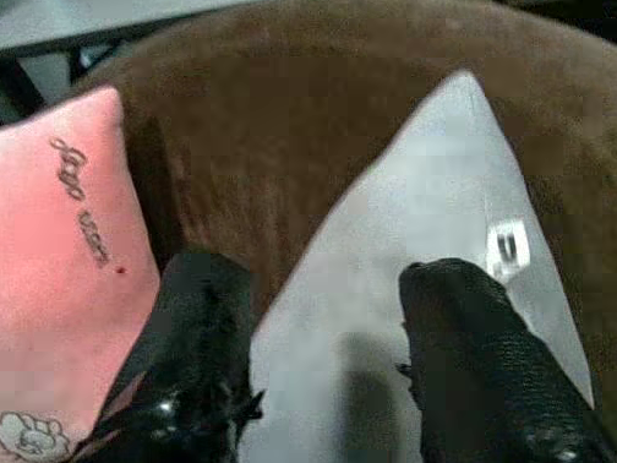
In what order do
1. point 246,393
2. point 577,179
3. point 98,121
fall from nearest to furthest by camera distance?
1. point 246,393
2. point 577,179
3. point 98,121

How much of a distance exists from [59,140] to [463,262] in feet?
1.50

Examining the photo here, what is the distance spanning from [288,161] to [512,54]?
0.19 metres

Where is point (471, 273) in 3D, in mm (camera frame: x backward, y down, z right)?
(-85, 7, 27)

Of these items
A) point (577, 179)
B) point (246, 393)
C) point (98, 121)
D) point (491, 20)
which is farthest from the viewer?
point (98, 121)

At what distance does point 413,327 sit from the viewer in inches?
3.50

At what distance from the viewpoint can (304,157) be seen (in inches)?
16.65

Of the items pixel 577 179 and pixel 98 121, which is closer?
pixel 577 179

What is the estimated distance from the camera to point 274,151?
1.449ft

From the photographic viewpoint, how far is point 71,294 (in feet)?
1.52

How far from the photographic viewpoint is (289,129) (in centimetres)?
43.0

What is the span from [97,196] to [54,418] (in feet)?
0.76

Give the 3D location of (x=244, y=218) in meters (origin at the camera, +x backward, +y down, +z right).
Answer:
(-0.479, -0.013, -0.063)

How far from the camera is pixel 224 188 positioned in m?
0.48

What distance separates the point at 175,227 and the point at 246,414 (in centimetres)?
48.0

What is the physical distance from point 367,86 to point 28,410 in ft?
1.47

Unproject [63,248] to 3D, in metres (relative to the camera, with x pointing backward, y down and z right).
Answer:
(-0.454, 0.015, -0.229)

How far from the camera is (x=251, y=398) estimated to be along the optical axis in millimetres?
73

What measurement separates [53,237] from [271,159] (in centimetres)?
21.4

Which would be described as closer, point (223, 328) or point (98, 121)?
point (223, 328)

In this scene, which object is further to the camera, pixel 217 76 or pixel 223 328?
pixel 217 76

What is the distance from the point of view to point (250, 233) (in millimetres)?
480

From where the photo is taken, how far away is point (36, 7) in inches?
34.12
